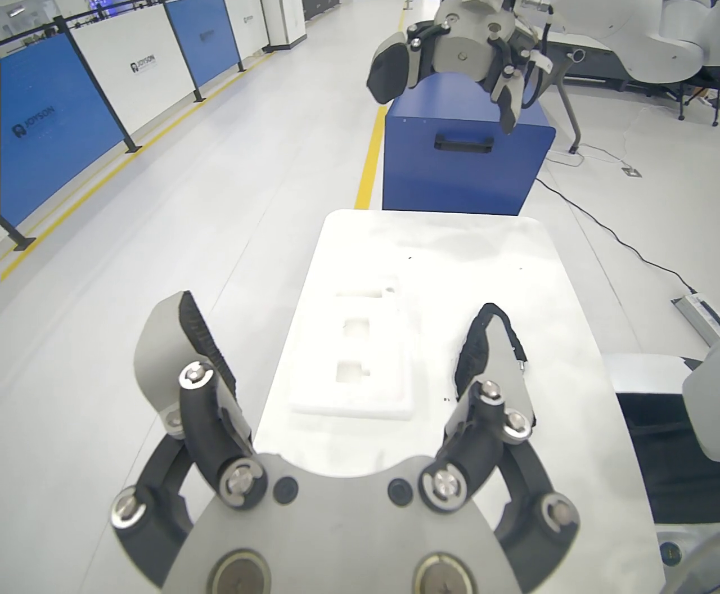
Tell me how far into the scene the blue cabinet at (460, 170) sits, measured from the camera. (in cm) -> 71.2 cm
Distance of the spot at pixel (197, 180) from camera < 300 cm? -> yes
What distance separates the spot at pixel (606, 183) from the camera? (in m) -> 1.838 m
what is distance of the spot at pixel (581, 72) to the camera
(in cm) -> 300.1 cm
